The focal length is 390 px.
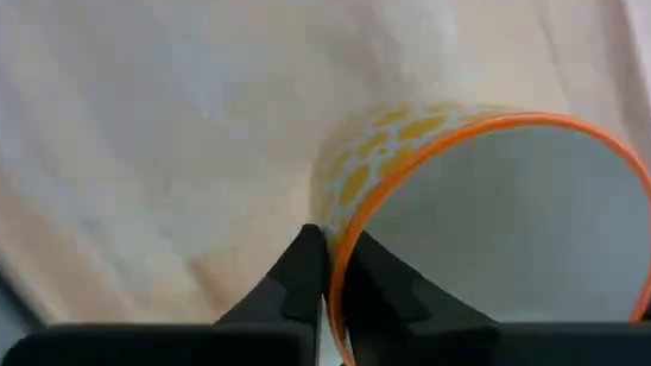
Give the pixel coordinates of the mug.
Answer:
(495, 207)

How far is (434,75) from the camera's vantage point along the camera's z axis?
222mm

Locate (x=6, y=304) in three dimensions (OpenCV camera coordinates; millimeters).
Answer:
(-196, 75, 224)

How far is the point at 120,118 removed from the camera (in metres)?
0.209

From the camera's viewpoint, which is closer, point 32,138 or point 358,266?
point 358,266

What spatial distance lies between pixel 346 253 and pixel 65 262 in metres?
0.213

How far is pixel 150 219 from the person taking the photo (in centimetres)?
22.3

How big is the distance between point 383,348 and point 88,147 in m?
0.209

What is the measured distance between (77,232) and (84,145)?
52 millimetres

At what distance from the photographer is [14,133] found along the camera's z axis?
0.663 feet

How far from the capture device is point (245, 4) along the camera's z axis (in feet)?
0.671

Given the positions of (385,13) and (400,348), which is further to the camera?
(385,13)

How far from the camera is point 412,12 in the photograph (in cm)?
21.3

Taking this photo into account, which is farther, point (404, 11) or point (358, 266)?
point (404, 11)

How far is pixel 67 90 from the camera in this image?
20.2 cm

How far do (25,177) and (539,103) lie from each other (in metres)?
0.301

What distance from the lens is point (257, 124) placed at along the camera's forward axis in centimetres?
21.9

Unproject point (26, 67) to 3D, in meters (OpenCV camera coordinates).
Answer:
(-0.160, -0.062, 0.196)
